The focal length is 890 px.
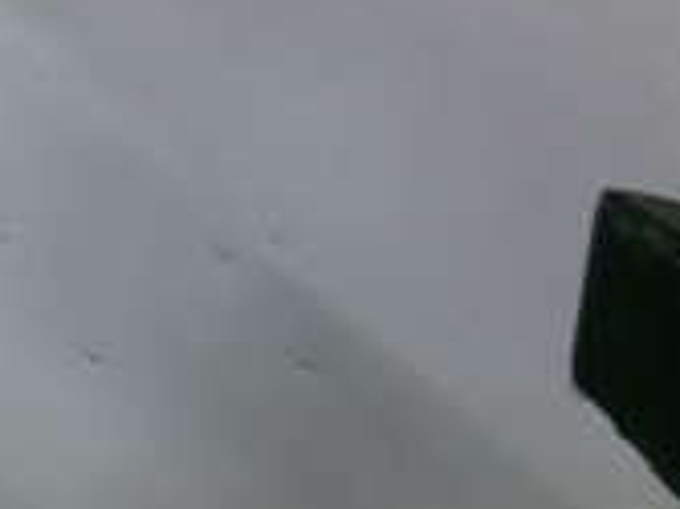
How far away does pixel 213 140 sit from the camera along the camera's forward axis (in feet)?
0.512

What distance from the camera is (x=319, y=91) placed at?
162 millimetres

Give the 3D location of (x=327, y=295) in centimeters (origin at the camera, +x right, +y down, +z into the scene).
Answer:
(-0.3, 0.7, 15.3)

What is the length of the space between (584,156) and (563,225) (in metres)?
0.014

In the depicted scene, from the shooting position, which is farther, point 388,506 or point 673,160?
point 673,160

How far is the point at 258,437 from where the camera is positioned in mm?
144

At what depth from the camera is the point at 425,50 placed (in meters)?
0.169

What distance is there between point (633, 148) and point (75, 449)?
11.0cm

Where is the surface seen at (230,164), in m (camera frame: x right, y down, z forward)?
(-0.019, -0.016, 0.155)

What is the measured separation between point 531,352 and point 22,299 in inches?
3.33

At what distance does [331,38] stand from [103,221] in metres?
0.055

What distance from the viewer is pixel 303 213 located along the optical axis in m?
0.156

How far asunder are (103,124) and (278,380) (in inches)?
2.13

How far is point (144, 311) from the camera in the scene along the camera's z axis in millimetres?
146

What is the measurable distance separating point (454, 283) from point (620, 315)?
2.46 inches

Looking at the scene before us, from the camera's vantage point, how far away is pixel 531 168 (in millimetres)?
166

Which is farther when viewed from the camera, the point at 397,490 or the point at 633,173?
the point at 633,173

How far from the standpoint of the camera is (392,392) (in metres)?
0.151

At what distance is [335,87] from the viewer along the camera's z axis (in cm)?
16.3

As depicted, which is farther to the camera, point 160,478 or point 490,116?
point 490,116

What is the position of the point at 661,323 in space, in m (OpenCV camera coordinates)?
(0.029, 0.006, 0.091)
